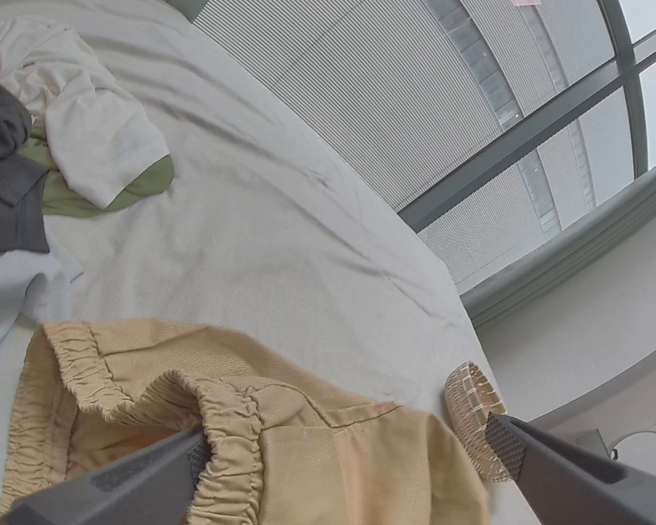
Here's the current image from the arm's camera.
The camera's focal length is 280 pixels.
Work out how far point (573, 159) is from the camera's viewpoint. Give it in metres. 1.128 m
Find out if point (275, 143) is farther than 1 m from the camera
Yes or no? no
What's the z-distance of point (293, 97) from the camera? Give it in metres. 1.056 m
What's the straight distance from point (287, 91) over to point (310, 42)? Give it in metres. 0.217 m
